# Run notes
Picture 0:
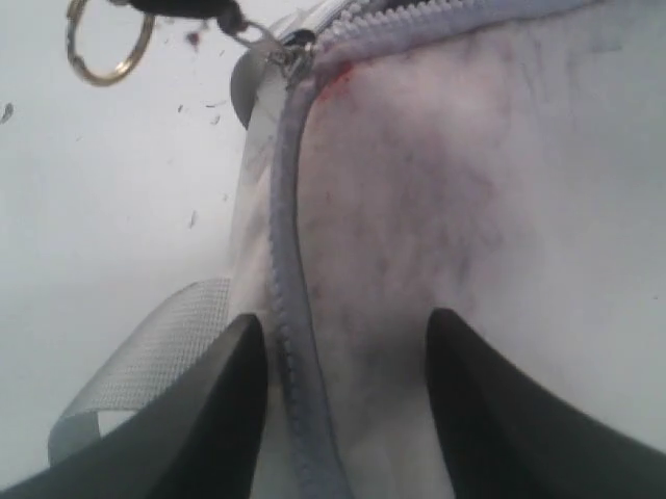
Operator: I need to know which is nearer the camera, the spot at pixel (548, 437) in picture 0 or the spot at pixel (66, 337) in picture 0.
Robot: the spot at pixel (548, 437) in picture 0
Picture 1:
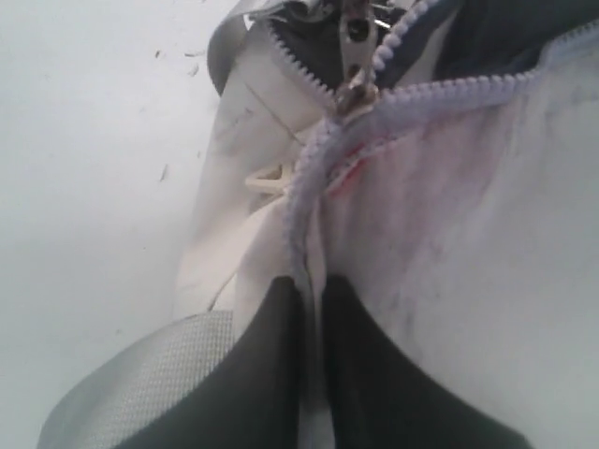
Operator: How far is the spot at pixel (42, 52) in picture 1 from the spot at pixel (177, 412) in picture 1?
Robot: 208 mm
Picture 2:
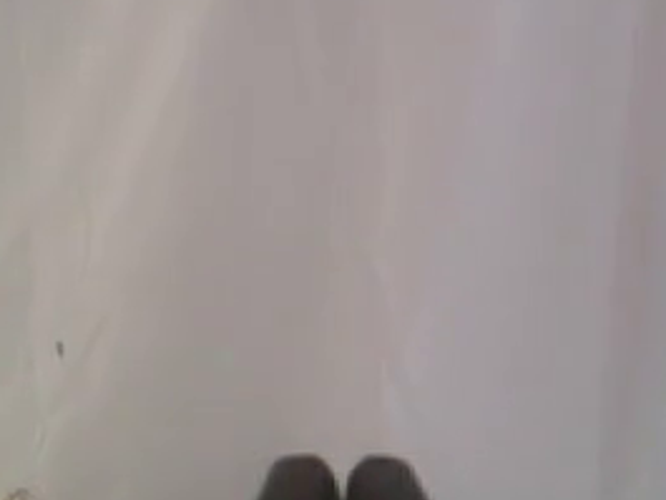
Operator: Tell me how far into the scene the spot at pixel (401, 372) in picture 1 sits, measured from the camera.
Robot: 75 mm
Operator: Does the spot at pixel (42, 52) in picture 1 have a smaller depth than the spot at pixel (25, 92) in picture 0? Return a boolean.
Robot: true
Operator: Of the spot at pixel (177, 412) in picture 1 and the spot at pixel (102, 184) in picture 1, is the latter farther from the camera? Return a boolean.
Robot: true
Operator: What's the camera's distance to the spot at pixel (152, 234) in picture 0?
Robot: 247 mm
